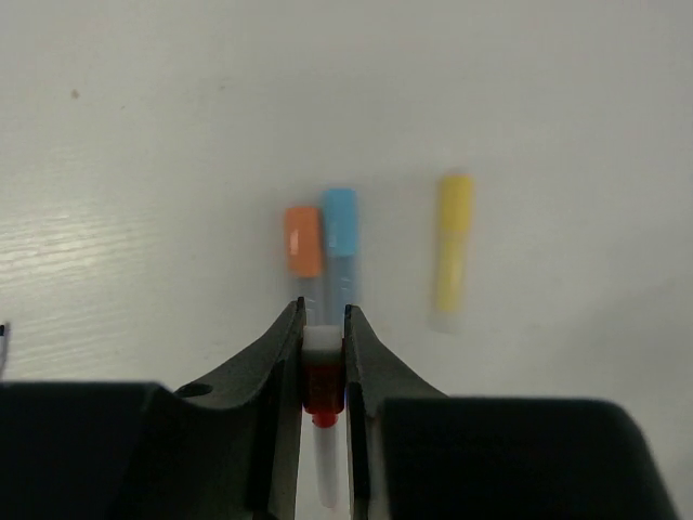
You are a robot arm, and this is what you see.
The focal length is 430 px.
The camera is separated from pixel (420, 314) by 340mm.
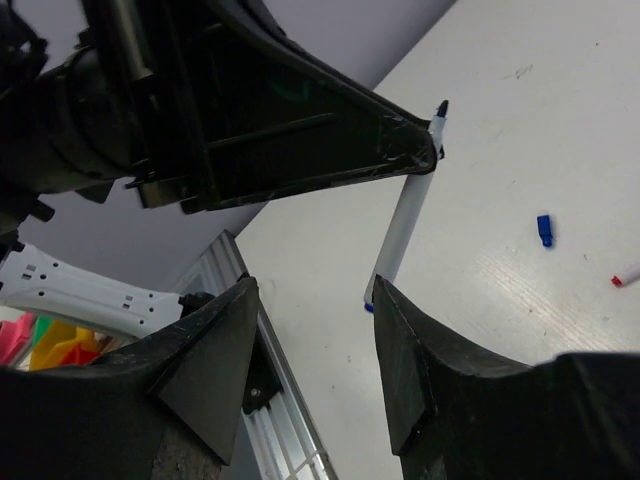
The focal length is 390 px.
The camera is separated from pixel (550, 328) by 381mm.
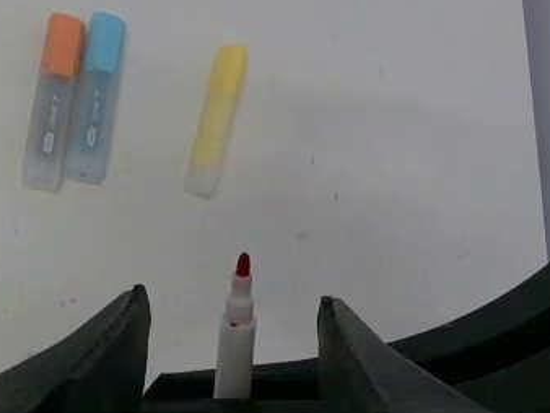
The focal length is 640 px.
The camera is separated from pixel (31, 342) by 380mm.
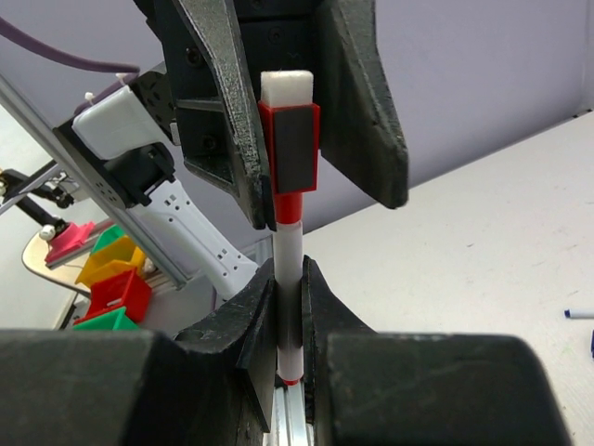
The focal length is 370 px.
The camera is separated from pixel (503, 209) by 658mm.
